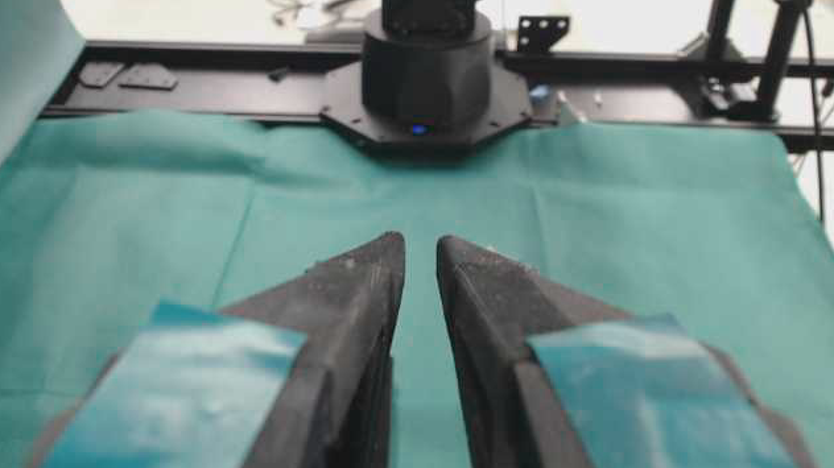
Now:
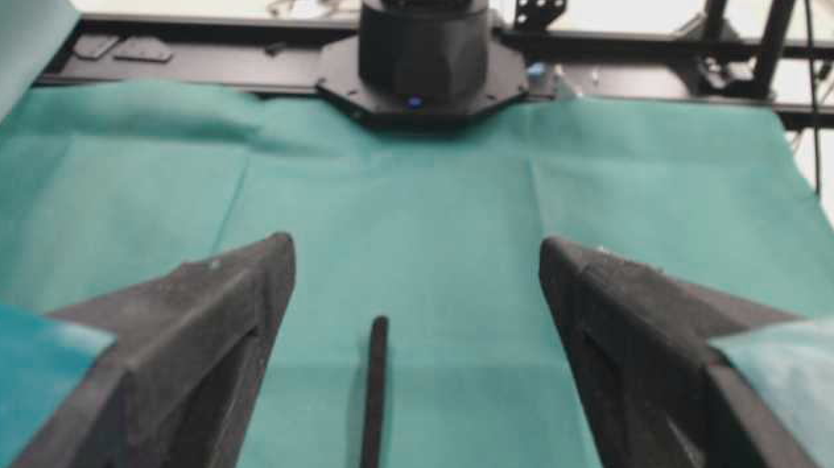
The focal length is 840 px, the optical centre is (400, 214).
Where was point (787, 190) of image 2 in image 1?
[790, 216]
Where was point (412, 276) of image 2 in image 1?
[417, 313]
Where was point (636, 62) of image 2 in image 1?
[639, 82]
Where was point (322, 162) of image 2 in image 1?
[327, 193]
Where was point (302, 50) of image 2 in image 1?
[306, 75]
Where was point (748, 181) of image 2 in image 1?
[751, 207]
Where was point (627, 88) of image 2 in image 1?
[630, 111]
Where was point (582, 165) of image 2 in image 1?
[586, 193]
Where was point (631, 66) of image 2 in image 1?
[634, 87]
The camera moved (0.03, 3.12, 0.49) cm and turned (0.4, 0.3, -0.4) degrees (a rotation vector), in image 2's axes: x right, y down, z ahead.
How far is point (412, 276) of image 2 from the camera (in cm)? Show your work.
Match in image 1: (417, 313)
Lens distortion: small
With the camera's turn undone = (417, 313) rotated by (-0.4, -0.3, 0.4) degrees = (412, 319)
Parallax in y = 319 - 276 = 43 px
Pixels from centre = 319 - 214 = 105 px
Depth = (focal length * move down - pixels from centre * move ahead) / parallax = (840 * 3.12 - 105 * 0.49) / 43 = (2620.8 - 51.45) / 43 = 2569.35 / 43 = 59.8 cm
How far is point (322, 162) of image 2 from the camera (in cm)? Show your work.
Match in image 1: (327, 193)
Lens distortion: small
With the camera's turn undone = (327, 193) rotated by (-0.4, -0.3, 0.4) degrees = (323, 198)
Parallax in y = 198 - 162 = 36 px
Pixels from centre = 198 - 214 = -16 px
Depth = (focal length * move down - pixels from centre * move ahead) / parallax = (840 * 3.12 - (-16) * 0.49) / 36 = (2620.8 - (-7.84)) / 36 = 2628.64 / 36 = 73.0 cm
